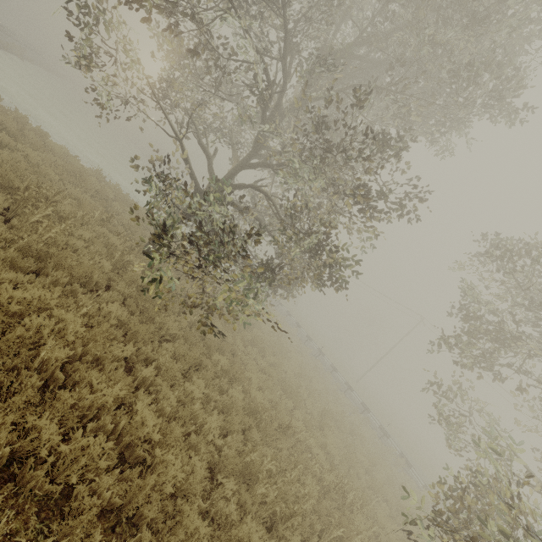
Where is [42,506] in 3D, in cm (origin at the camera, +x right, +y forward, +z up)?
(-248, 294, -256)

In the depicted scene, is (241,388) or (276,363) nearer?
(241,388)

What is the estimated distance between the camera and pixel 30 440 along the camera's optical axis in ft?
10.7

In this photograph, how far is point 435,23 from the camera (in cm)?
764

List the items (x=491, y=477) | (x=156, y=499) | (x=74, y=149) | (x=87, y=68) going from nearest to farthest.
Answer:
1. (x=156, y=499)
2. (x=87, y=68)
3. (x=491, y=477)
4. (x=74, y=149)

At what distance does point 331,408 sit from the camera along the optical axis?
570 inches

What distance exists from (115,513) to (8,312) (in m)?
3.26

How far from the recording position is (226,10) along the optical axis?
5805 millimetres

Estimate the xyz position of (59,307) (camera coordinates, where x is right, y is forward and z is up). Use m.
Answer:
(-3.84, 4.93, -0.67)

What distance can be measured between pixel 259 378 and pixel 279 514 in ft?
16.3

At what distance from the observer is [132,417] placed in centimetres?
440

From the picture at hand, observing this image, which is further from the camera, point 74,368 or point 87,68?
point 87,68

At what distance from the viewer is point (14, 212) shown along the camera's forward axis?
6.35m

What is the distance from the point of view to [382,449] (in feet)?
56.1

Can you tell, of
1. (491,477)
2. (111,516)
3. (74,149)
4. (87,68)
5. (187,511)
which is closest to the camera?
(111,516)

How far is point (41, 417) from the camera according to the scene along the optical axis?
350 cm

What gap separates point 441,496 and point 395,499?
13.6 m

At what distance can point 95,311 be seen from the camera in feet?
18.6

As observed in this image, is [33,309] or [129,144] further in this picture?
[129,144]

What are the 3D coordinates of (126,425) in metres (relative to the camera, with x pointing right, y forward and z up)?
(-2.23, 4.19, -2.39)

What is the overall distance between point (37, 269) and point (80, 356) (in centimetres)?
242
